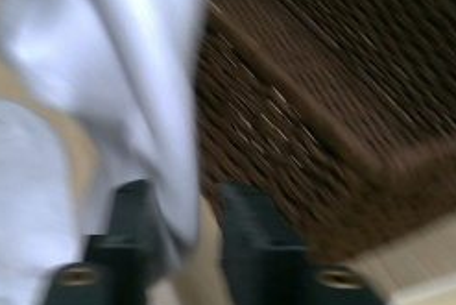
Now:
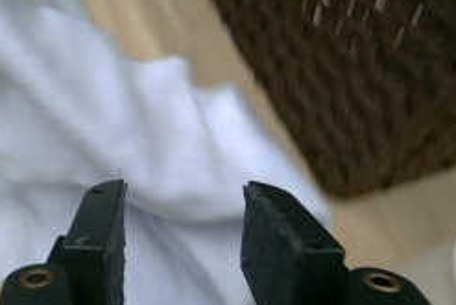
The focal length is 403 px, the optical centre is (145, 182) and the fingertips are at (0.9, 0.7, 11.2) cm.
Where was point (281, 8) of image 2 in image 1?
[219, 136]
